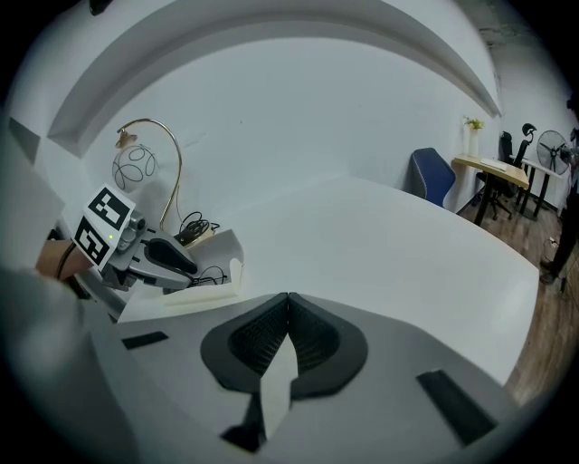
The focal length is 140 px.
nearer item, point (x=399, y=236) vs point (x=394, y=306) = Point (x=394, y=306)
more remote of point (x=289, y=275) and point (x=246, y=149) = Point (x=246, y=149)
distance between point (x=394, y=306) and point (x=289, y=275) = 0.138m
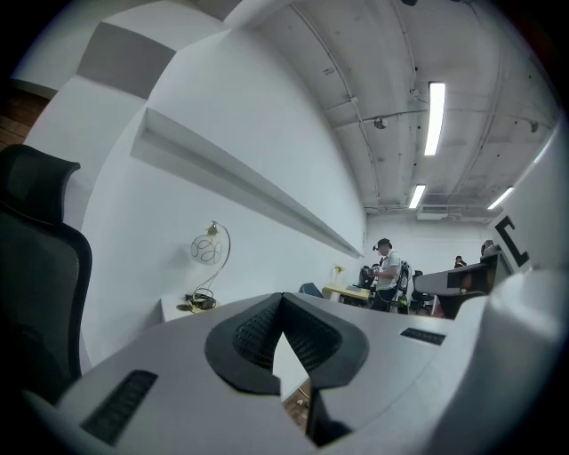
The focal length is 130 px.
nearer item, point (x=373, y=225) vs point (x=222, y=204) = Point (x=222, y=204)
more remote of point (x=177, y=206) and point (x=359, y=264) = Point (x=359, y=264)
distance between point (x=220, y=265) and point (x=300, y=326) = 0.706m
